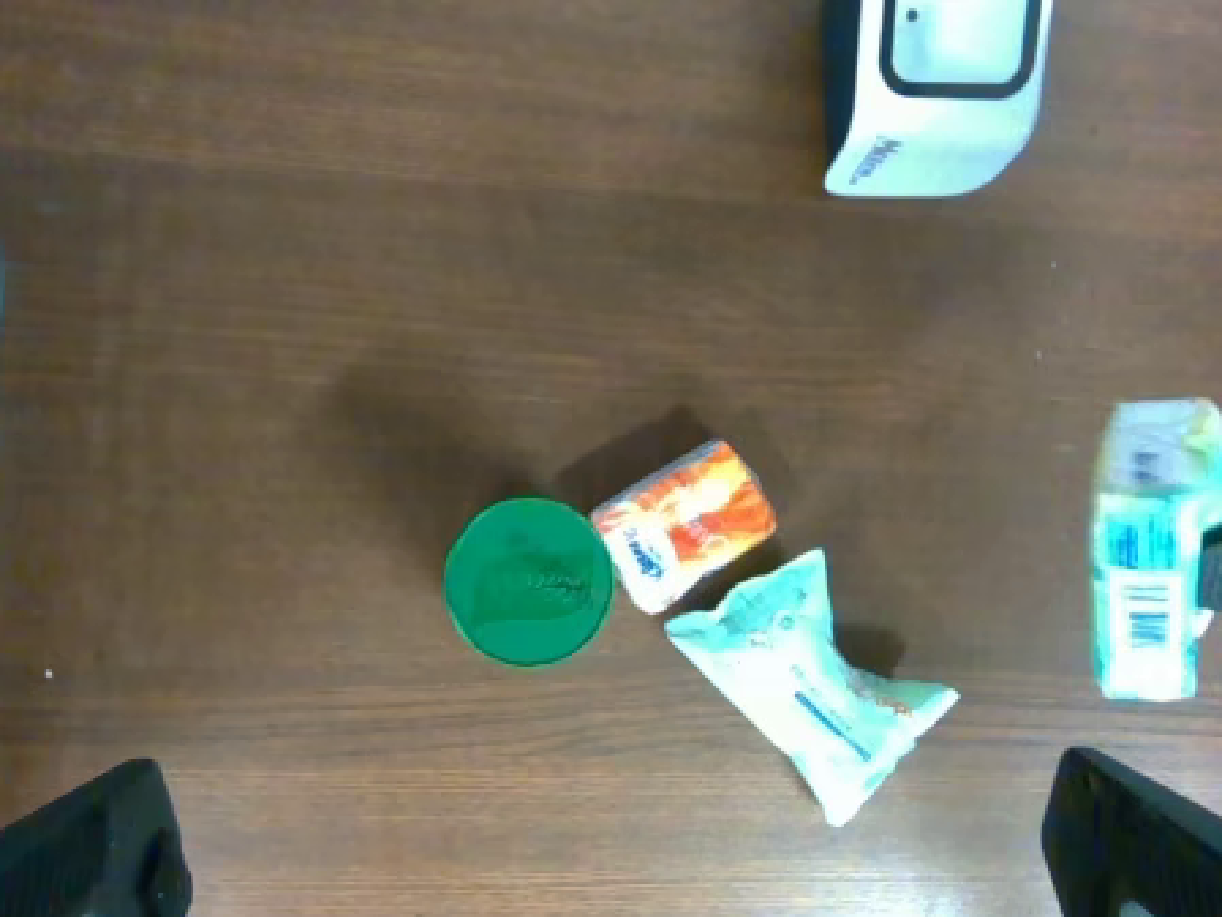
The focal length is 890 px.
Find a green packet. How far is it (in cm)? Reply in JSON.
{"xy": [1163, 480], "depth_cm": 23.0}
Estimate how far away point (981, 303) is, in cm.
46.1
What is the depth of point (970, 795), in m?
0.449
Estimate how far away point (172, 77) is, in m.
0.411
